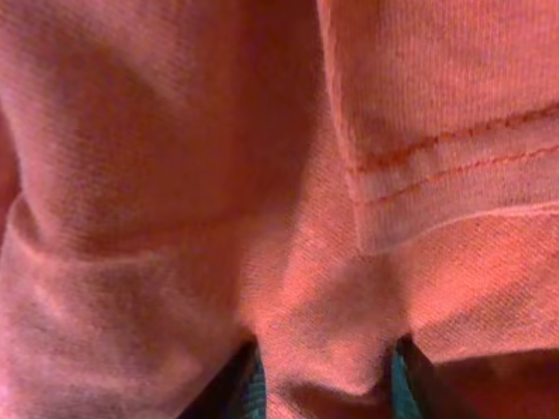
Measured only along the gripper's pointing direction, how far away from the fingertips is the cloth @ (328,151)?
0.9 centimetres
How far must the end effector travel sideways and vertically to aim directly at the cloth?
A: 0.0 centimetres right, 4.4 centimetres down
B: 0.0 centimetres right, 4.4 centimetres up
B
